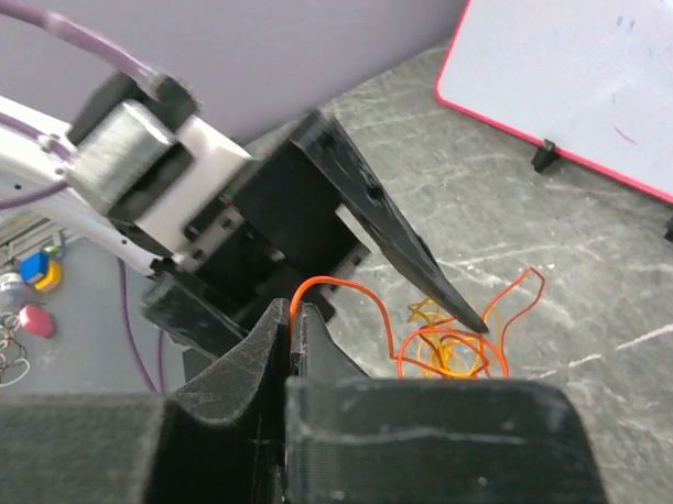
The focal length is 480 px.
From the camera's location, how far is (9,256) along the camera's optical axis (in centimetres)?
88.8

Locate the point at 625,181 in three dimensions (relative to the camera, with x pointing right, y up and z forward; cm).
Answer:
(29.1, 7.2, 49.3)

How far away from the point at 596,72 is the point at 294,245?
1.434ft

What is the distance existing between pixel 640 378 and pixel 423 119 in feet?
1.340

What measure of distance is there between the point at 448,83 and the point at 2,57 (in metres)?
0.586

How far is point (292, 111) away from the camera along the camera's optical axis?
77.9 cm

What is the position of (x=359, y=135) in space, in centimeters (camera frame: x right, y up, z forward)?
(3.3, 17.0, 70.3)

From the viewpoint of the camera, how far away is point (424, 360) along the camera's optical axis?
512mm

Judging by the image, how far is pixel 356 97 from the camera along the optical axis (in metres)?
0.744

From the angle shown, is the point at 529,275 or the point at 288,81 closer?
the point at 529,275

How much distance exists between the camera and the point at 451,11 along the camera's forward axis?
719mm

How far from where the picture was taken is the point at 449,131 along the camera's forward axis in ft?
2.113

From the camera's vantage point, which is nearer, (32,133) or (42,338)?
(32,133)

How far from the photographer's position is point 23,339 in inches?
29.86

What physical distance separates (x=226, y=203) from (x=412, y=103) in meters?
0.527

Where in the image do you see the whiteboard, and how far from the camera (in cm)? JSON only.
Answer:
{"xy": [633, 88], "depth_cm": 48.3}

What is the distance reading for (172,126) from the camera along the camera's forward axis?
0.606ft

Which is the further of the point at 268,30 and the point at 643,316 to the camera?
the point at 268,30
